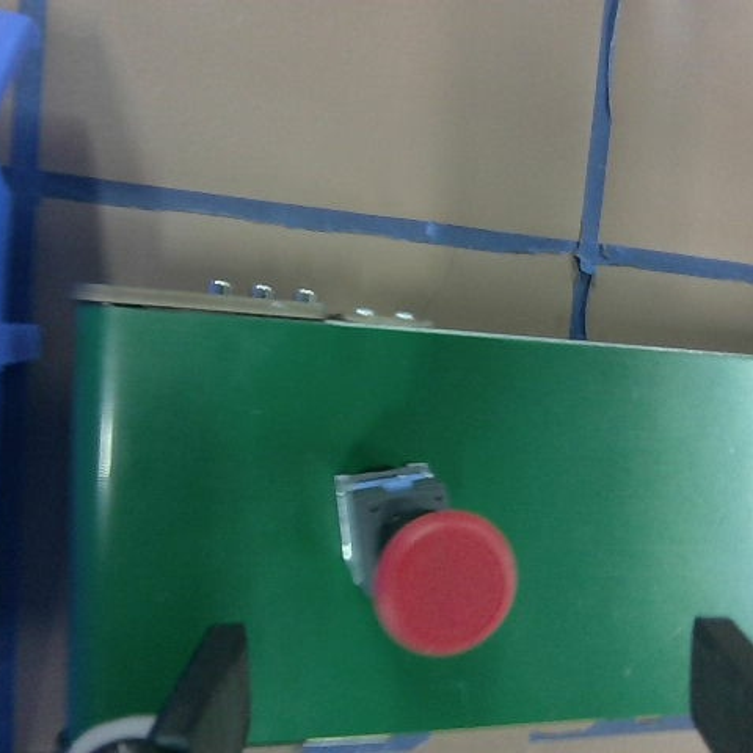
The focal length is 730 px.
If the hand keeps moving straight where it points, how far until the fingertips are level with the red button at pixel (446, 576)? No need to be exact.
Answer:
Something like 5 centimeters.
